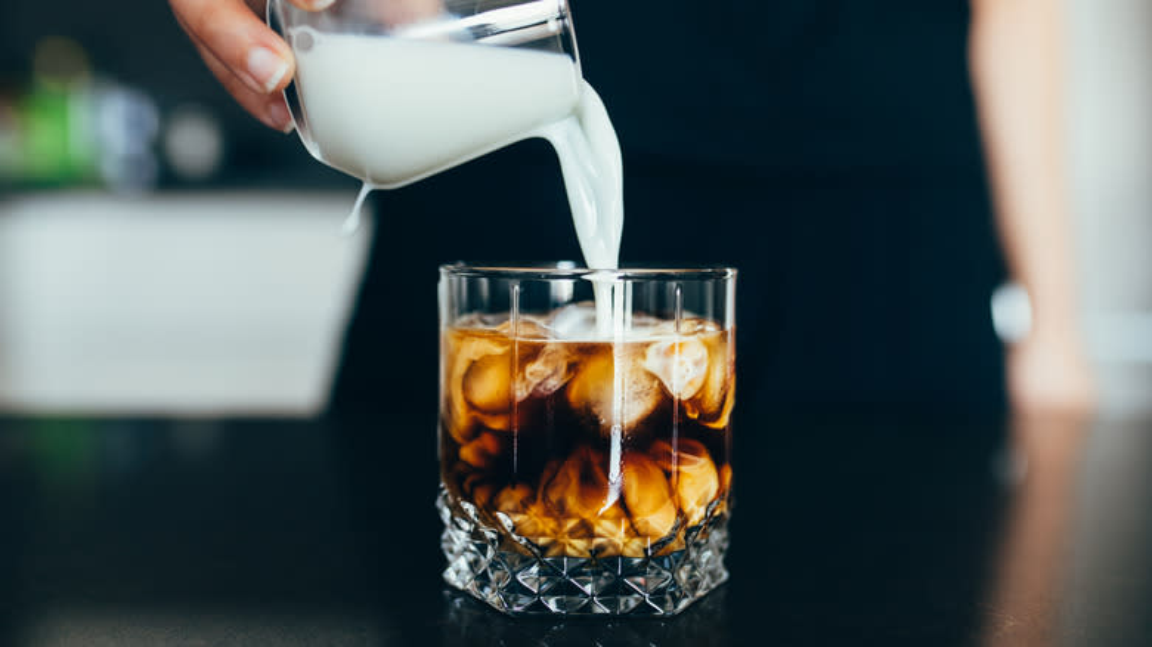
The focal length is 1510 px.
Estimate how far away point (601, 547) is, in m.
0.412
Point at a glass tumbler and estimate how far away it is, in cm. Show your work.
Position in the image: (585, 436)
Edges: (585, 271), (585, 613)
Apparent size = 613 - 271 = 342 px
Physical size: about 9.4 cm
Depth = focal length * physical size / apparent size = 1510 * 9.4 / 342 = 41.5 cm
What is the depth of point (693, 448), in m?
0.425
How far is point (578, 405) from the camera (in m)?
0.413
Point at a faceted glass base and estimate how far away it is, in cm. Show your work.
Position in the image: (578, 573)
Edges: (448, 565), (725, 579)
Apparent size = sqrt((725 - 448)^2 + (579 - 565)^2) = 277 px
Physical size: about 7.7 cm
Depth = focal length * physical size / apparent size = 1510 * 7.7 / 277 = 42.0 cm
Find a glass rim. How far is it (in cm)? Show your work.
Position in the image: (588, 274)
Edges: (440, 271), (736, 274)
Apparent size = sqrt((736 - 440)^2 + (274 - 271)^2) = 296 px
Physical size: about 8.2 cm
Depth = focal length * physical size / apparent size = 1510 * 8.2 / 296 = 41.8 cm
